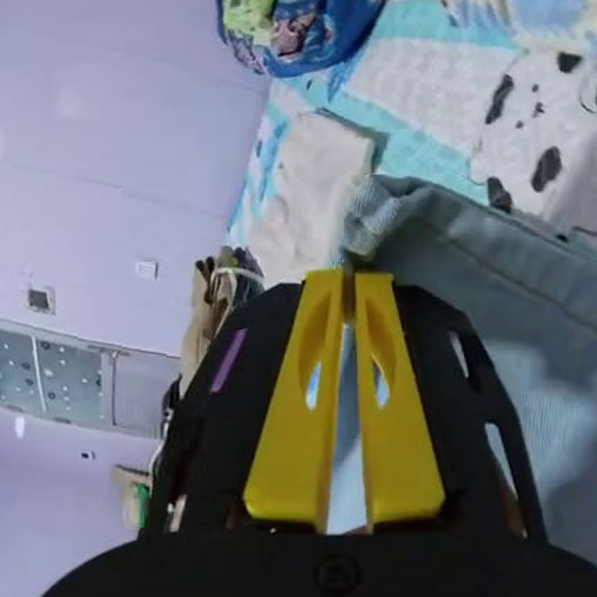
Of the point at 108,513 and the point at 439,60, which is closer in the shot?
the point at 439,60

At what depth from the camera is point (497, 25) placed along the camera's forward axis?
220 mm

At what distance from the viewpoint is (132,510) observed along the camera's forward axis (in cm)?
255.0

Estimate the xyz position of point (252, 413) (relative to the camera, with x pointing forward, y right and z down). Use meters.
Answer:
(0.077, -0.009, 0.023)

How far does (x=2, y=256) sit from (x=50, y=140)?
66.0 cm

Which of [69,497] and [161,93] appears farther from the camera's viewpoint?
[69,497]

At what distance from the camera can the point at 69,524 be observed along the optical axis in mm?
2469

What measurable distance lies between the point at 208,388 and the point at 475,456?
0.056m

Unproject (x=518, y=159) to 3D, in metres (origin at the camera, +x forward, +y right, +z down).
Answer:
(0.226, 0.147, -0.093)

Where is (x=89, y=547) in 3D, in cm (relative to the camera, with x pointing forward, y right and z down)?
(240.0, -160.3, 185.6)

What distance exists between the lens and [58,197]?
1528mm

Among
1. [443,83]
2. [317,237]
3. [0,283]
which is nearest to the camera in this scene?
[443,83]

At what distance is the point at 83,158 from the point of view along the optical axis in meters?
1.455

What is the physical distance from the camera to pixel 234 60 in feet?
4.330

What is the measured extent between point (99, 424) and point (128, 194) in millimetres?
1657

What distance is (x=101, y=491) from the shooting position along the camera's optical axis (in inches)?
110.26

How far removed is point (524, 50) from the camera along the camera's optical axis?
0.732 feet

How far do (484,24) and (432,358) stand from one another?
286 mm

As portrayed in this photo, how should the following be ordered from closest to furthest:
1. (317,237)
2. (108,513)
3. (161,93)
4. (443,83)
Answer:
(443,83), (317,237), (161,93), (108,513)

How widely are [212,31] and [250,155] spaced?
51.8 centimetres

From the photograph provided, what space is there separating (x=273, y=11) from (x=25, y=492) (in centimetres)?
350.3

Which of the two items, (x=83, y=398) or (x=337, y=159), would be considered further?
(x=83, y=398)

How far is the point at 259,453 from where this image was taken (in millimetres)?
70
